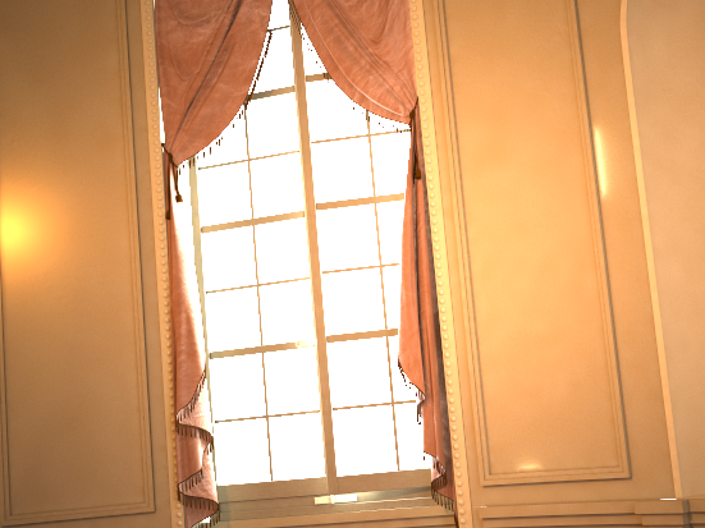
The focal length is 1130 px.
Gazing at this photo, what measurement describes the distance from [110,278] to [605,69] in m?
2.51

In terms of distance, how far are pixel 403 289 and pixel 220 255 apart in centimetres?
114

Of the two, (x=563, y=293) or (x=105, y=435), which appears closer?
(x=563, y=293)

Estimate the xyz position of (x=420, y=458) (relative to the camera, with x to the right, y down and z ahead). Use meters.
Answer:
(0.31, 0.87, 5.08)

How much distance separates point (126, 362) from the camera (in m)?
5.38

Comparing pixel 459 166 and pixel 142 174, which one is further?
pixel 142 174

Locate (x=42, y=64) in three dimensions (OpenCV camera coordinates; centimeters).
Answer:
(-149, -96, 562)

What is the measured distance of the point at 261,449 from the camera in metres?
5.42

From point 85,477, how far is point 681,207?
2.95 meters

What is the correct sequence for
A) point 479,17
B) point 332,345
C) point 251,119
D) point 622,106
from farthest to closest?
point 251,119
point 332,345
point 479,17
point 622,106

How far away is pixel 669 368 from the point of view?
4.15 metres

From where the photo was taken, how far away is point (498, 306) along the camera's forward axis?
4.71 m

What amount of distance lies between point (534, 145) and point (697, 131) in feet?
2.19

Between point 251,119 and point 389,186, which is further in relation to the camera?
point 251,119

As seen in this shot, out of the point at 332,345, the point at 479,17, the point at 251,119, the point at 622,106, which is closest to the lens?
the point at 622,106

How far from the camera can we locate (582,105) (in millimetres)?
4457

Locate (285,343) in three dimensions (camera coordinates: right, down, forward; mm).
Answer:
(-312, 377, 5423)

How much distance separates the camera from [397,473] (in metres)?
5.07

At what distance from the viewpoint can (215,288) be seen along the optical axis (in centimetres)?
561

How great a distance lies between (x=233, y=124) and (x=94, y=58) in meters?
0.78

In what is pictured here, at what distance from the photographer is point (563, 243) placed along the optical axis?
4522 mm

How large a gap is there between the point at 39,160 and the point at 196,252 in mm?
856

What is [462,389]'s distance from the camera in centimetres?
479
